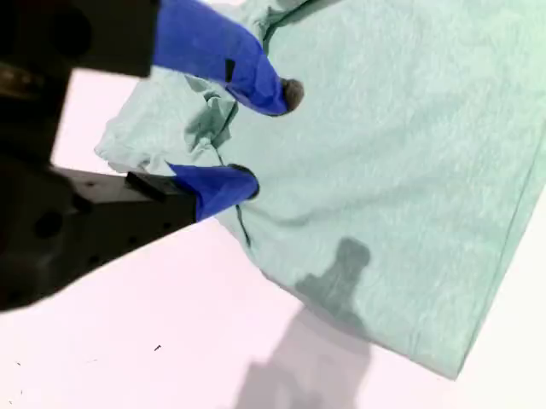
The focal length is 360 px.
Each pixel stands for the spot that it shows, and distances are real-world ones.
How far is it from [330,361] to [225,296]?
68 millimetres

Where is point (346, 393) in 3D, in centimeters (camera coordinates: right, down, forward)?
(2.1, 8.4, 14.4)

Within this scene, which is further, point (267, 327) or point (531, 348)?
point (267, 327)

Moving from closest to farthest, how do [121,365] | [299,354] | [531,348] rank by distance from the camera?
[531,348] < [299,354] < [121,365]

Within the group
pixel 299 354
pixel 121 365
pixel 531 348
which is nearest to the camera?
pixel 531 348

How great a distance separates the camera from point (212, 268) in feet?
0.672

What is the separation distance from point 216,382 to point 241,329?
3.0cm

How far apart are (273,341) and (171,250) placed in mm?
95

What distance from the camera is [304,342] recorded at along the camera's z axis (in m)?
0.161

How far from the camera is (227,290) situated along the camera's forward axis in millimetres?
195

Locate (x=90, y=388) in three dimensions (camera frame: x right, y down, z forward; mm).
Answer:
(-122, 129, 229)

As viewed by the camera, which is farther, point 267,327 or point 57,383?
point 57,383

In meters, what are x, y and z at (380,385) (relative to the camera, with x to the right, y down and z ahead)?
(0.032, 0.077, 0.138)

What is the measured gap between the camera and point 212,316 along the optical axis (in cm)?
19.5

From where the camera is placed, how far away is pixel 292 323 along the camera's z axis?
0.168 meters

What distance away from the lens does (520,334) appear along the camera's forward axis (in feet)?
0.391

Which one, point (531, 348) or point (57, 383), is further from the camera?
point (57, 383)

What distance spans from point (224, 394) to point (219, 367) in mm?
13

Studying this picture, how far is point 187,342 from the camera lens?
19.9 centimetres

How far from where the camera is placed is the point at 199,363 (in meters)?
0.191

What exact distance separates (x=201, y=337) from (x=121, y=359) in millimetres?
65

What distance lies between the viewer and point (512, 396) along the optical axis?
4.55 inches

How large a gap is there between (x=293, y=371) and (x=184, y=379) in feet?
0.223
